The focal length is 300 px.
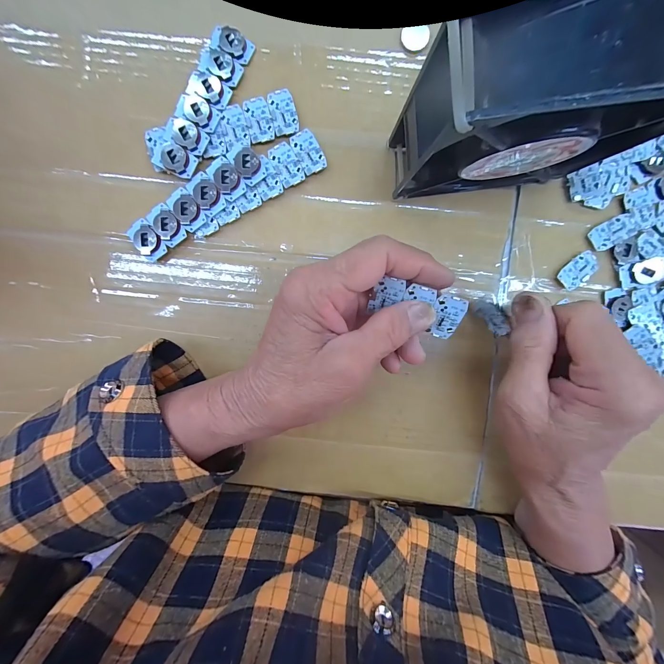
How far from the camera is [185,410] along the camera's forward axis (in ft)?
0.55

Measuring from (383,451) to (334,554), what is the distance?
0.271 feet

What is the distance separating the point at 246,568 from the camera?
0.19m

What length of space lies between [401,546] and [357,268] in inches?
6.96

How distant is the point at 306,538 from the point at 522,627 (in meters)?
0.14

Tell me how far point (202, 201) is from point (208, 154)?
0.04 metres

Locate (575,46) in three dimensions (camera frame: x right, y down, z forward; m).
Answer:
(0.086, -0.100, 0.106)

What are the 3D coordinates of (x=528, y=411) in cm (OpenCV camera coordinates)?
(11.1, 4.5, 17.1)

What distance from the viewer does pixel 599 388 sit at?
0.15 m

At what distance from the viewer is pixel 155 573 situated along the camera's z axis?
0.18 metres

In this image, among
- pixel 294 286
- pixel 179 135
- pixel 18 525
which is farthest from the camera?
pixel 179 135

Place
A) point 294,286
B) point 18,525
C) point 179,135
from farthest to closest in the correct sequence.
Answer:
1. point 179,135
2. point 18,525
3. point 294,286

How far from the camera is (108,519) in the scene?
175 millimetres

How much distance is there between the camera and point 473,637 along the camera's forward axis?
0.17 metres

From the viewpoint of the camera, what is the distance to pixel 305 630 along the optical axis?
15.8cm

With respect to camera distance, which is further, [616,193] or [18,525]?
[616,193]

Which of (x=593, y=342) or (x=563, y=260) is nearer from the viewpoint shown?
(x=593, y=342)

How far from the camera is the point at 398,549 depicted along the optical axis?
0.629ft

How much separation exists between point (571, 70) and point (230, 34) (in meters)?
0.22

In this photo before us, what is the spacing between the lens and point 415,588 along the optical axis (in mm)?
185

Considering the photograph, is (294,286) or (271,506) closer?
(294,286)

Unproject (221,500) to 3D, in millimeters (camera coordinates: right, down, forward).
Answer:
(-84, 128, 230)

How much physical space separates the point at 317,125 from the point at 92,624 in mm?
319
